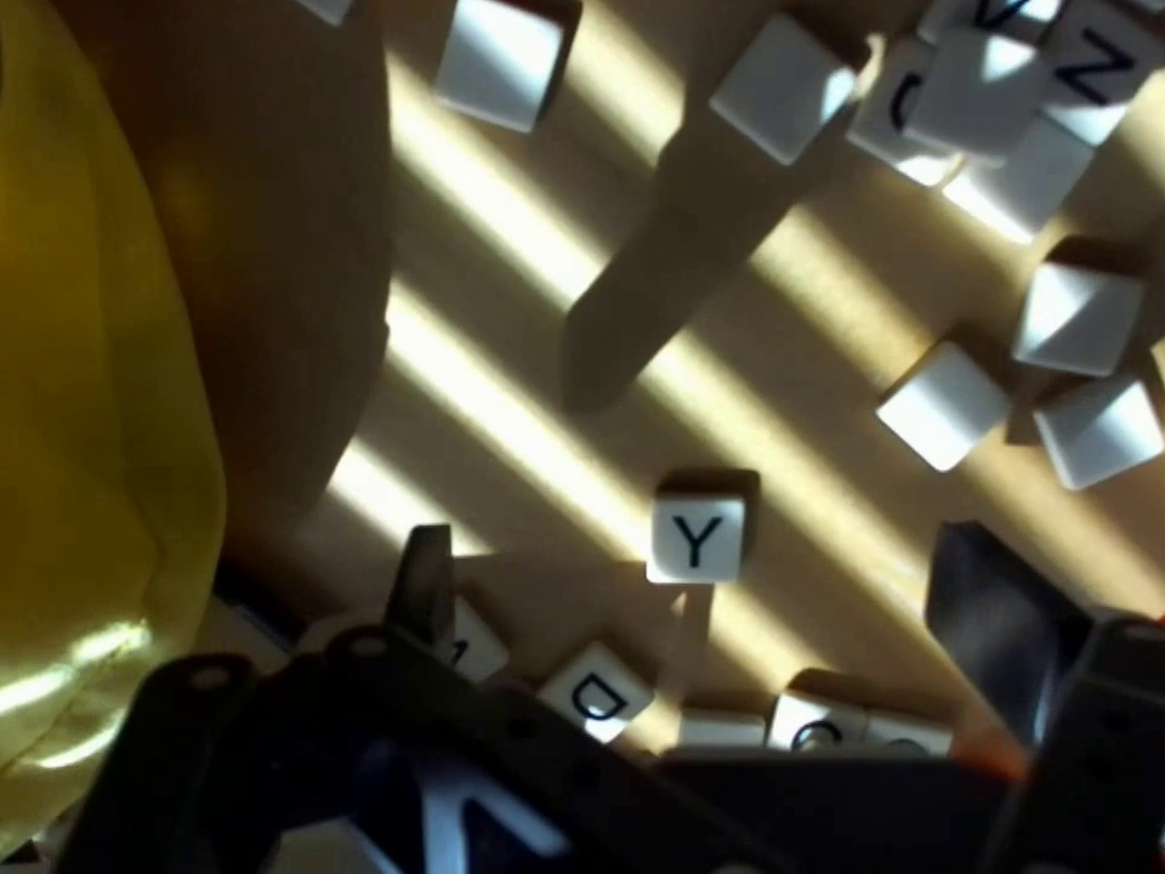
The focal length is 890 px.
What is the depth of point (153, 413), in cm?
16.1
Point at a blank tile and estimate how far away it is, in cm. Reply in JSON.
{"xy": [784, 89], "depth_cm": 15.4}
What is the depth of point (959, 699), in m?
0.192
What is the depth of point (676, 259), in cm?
16.8
